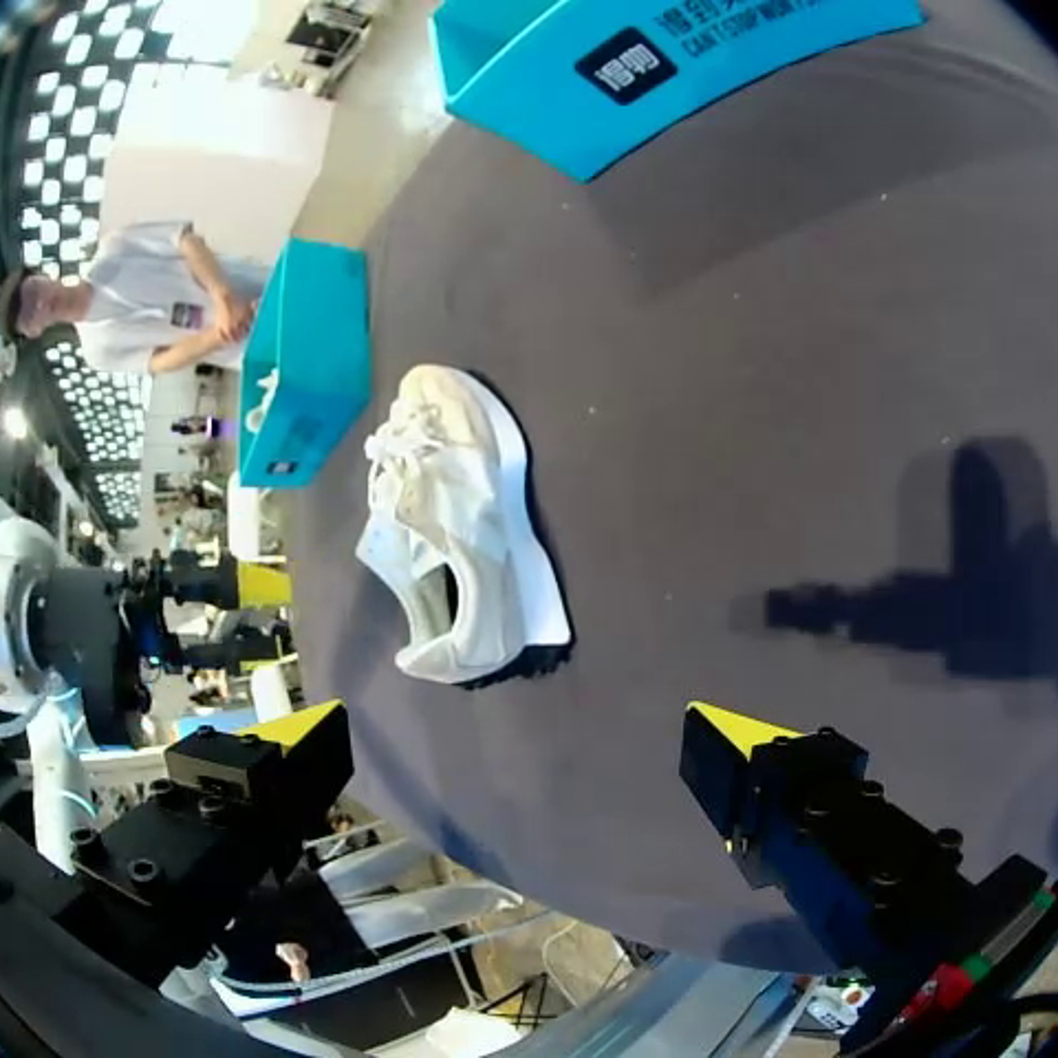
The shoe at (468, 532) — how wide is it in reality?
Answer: roughly 14.2 centimetres
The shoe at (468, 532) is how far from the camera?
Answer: Depth: 31.6 centimetres.
